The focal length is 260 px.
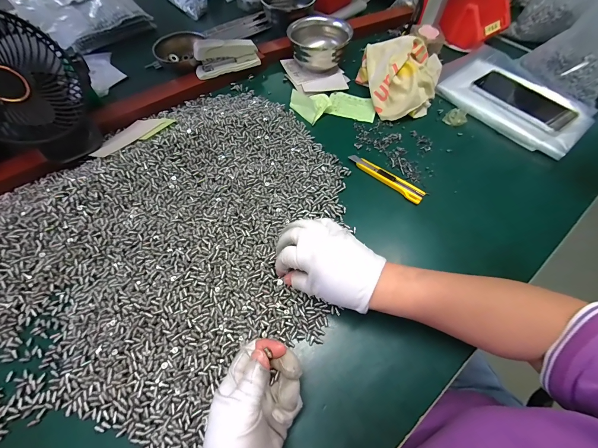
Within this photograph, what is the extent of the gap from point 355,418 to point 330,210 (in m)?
0.247

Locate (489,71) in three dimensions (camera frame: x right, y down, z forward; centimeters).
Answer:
(36.8, -29.4, 50.9)

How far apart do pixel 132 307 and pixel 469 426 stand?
368mm

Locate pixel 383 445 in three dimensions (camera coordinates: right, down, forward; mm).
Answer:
(82, 214, 254)

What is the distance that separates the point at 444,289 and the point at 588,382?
0.405ft

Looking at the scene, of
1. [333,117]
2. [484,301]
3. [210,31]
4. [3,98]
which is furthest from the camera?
[210,31]

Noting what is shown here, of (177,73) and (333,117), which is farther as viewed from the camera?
(177,73)

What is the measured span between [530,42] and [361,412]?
805mm

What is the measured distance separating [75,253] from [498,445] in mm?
494

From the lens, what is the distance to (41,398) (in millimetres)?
274

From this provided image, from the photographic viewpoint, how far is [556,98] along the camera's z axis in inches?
18.67

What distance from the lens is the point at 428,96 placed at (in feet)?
1.555

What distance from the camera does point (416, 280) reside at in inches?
10.40

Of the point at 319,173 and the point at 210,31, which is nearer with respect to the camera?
the point at 319,173

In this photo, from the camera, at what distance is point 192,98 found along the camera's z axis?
0.516 metres

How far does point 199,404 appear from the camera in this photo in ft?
0.871

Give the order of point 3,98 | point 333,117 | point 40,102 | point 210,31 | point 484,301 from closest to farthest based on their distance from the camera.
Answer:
point 484,301
point 3,98
point 40,102
point 333,117
point 210,31

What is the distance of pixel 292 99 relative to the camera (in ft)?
1.611

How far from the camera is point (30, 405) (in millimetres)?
271

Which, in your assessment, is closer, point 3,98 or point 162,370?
point 162,370

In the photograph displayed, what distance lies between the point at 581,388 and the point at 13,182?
0.739m

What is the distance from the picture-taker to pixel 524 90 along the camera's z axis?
0.504 metres

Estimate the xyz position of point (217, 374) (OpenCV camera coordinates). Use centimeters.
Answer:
(-8.5, 15.7, 27.6)
